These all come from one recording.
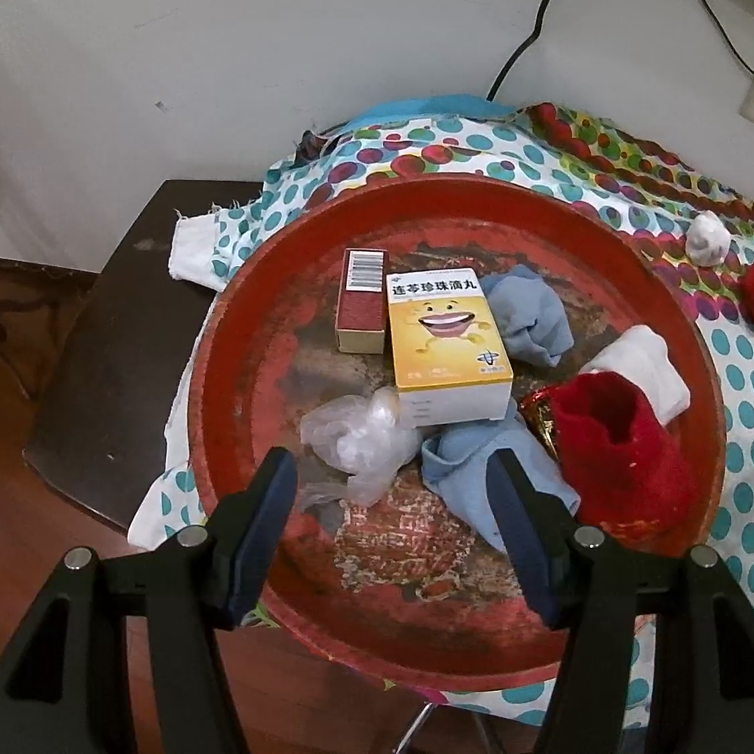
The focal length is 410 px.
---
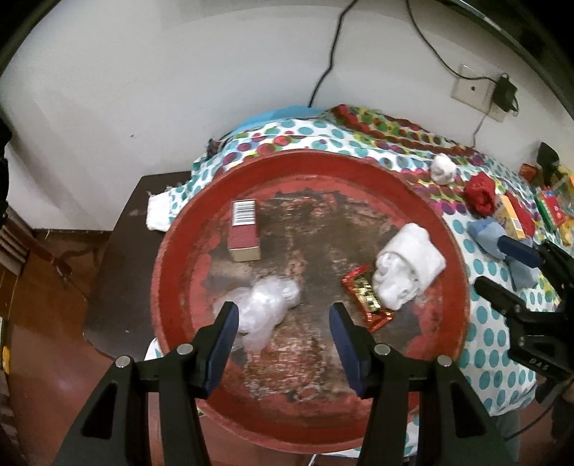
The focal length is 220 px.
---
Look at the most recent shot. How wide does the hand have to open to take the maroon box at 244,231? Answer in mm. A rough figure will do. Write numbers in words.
thirty millimetres
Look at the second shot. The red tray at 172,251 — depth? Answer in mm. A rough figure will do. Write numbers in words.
two hundred eleven millimetres
